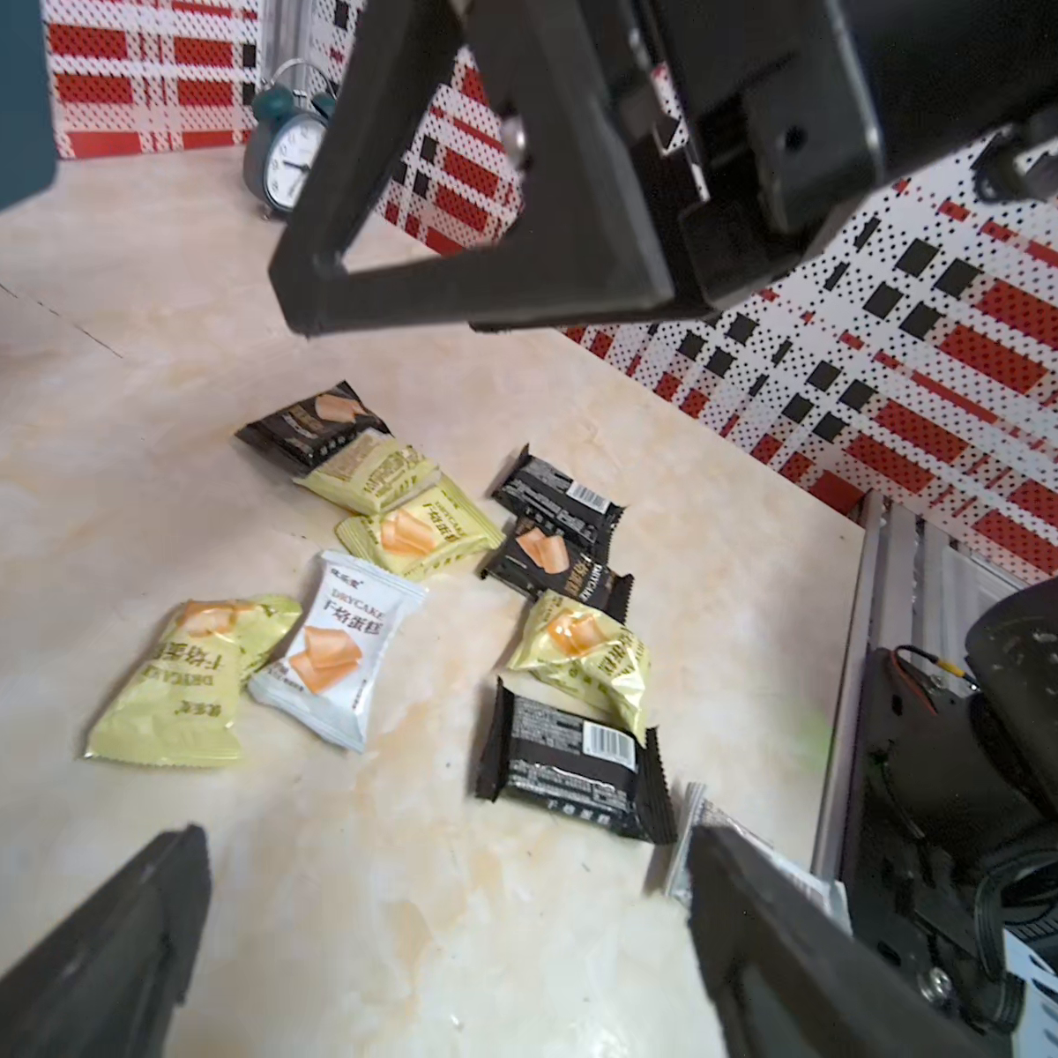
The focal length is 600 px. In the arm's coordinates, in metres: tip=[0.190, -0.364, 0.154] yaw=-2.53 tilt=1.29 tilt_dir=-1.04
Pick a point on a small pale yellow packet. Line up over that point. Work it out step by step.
Small pale yellow packet: pixel (577, 651)
Where the gripper would land: (321, 1026)
Error right in the picture ≈ 0.102 m
Error up in the picture ≈ 0.137 m
Picture right, in the arm's axes = (cos(yaw), sin(yaw)) = (cos(-2.53), sin(-2.53)) = (-0.819, -0.574)
Picture up, in the arm's axes = (-sin(yaw), cos(yaw)) = (0.574, -0.819)
Move = error right × picture right + error up × picture up = 0.102 × (-0.819, -0.574) + 0.137 × (0.574, -0.819) = (-0.005, -0.171) m
New position = tip + move = (0.190, -0.364) + (-0.005, -0.171) = (0.185, -0.535) m
Distance to move = √((-0.005)² + (-0.171)²) = 0.171 m
Lined up to begin with (within 0.02 m)? 0.171 ≥ 0.02, so no
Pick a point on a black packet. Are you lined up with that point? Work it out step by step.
Black packet: pixel (554, 758)
Where the gripper would land: (321, 1026)
Error right in the picture ≈ 0.088 m
Error up in the picture ≈ 0.089 m
Picture right, in the arm's axes = (cos(yaw), sin(yaw)) = (cos(-2.53), sin(-2.53)) = (-0.819, -0.574)
Picture up, in the arm's axes = (-sin(yaw), cos(yaw)) = (0.574, -0.819)
Move = error right × picture right + error up × picture up = 0.088 × (-0.819, -0.574) + 0.089 × (0.574, -0.819) = (-0.021, -0.123) m
New position = tip + move = (0.190, -0.364) + (-0.021, -0.123) = (0.169, -0.487) m
Distance to move = √((-0.021)² + (-0.123)²) = 0.125 m
Lined up (within 0.02 m)? 0.125 ≥ 0.02, so no
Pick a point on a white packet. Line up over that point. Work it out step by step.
White packet: pixel (319, 681)
Where the gripper would land: (321, 1026)
Error right in the picture ≈ -0.018 m
Error up in the picture ≈ 0.104 m
Picture right, in the arm's axes = (cos(yaw), sin(yaw)) = (cos(-2.53), sin(-2.53)) = (-0.819, -0.574)
Picture up, in the arm's axes = (-sin(yaw), cos(yaw)) = (0.574, -0.819)
Move = error right × picture right + error up × picture up = -0.018 × (-0.819, -0.574) + 0.104 × (0.574, -0.819) = (0.074, -0.075) m
New position = tip + move = (0.190, -0.364) + (0.074, -0.075) = (0.264, -0.439) m
Distance to move = √(0.074² + (-0.075)²) = 0.105 m
Lined up to begin with (within 0.02 m)? 0.105 ≥ 0.02, so no
